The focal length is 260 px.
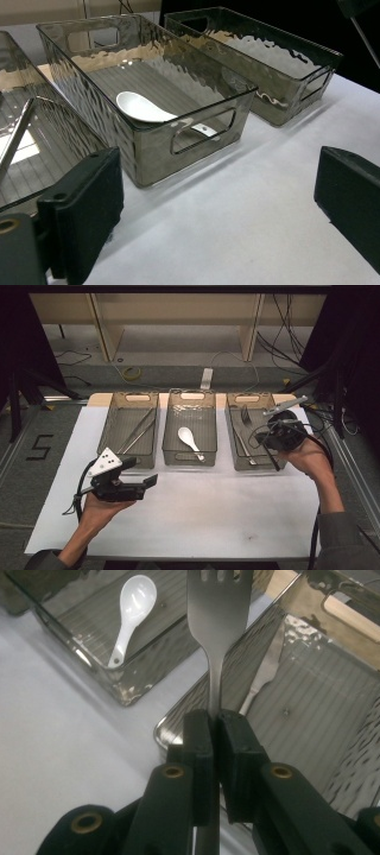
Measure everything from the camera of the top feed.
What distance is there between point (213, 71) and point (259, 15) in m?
0.675

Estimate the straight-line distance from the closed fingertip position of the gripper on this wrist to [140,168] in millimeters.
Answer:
137

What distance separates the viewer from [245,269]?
20.8 cm

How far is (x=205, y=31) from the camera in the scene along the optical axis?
20.47 inches

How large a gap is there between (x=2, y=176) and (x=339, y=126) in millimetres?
428

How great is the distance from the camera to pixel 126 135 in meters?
0.226

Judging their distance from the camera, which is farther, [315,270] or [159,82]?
[159,82]

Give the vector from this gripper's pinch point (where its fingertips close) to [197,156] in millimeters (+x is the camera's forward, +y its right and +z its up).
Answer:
(169, -5, -7)

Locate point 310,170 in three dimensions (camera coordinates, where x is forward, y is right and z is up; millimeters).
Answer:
(303, 144, -33)

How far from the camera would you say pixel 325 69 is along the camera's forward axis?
14.20 inches

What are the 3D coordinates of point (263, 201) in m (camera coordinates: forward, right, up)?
(0.262, 0.075, -0.060)

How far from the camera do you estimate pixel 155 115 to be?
0.322m

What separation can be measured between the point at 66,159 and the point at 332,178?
256mm

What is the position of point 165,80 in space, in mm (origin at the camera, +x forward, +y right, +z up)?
(420, -39, 101)

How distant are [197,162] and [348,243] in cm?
16.7

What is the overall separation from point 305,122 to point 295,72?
12.5 centimetres

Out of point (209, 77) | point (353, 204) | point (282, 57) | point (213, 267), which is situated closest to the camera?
point (353, 204)

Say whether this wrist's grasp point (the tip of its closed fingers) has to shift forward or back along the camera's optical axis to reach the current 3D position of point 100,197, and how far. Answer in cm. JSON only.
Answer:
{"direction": "back", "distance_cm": 3.4}

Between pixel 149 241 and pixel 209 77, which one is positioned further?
pixel 209 77

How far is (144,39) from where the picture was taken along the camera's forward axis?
0.433 m

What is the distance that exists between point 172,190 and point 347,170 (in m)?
0.199

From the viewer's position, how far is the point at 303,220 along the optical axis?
0.249 m

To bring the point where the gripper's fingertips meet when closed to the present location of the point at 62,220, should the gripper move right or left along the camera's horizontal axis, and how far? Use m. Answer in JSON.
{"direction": "left", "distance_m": 0.045}

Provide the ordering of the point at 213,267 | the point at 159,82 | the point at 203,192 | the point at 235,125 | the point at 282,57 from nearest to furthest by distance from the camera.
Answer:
the point at 213,267 → the point at 203,192 → the point at 235,125 → the point at 159,82 → the point at 282,57

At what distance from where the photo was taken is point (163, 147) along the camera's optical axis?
234mm

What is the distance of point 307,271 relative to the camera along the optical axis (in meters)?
0.211

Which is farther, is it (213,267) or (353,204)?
(213,267)
